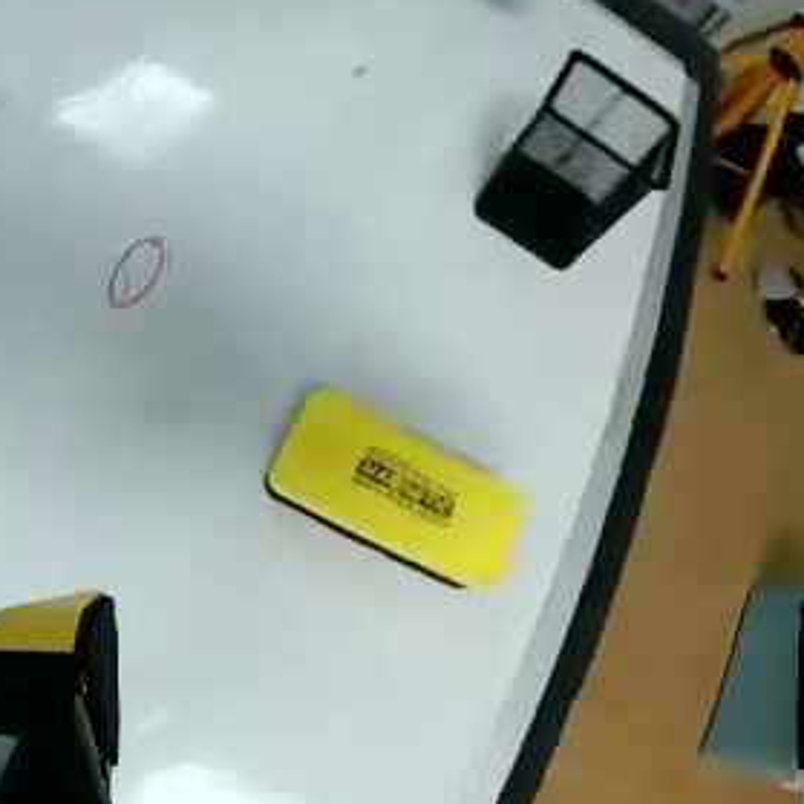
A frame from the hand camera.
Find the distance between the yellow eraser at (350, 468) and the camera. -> 24.5 centimeters
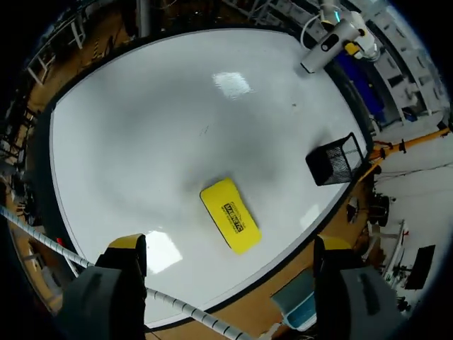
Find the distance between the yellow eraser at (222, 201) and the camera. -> 20.2 centimeters
